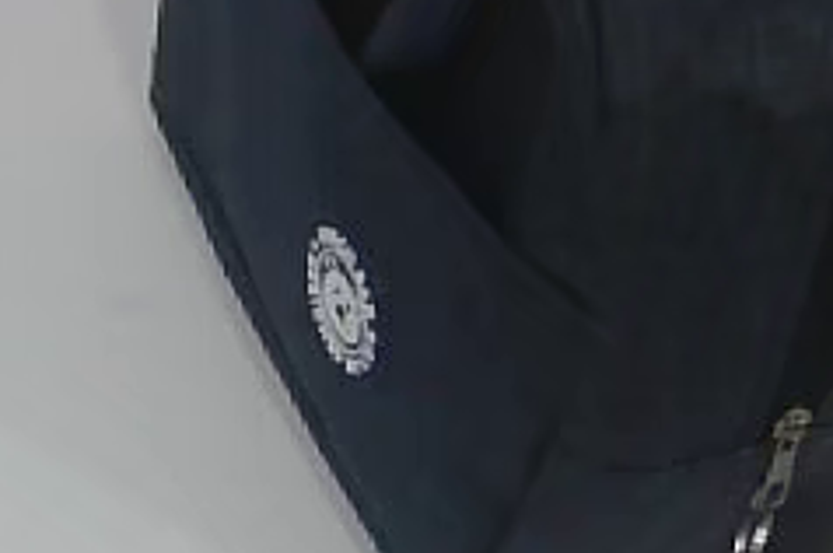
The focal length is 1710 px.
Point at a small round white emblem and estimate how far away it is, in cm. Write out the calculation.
Position in the image: (341, 299)
Endpoints: (331, 227), (352, 376)
Size in the image = √((352 − 331)² + (376 − 227)²) = 150 px
Actual size ≈ 3.3 cm
Depth = focal length × actual size / size in the image = 1710 × 3.3 / 150 = 37.6 cm
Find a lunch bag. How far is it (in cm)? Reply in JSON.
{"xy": [586, 141], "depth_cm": 26.6}
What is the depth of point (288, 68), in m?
0.36
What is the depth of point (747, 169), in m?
0.27
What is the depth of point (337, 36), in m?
0.34
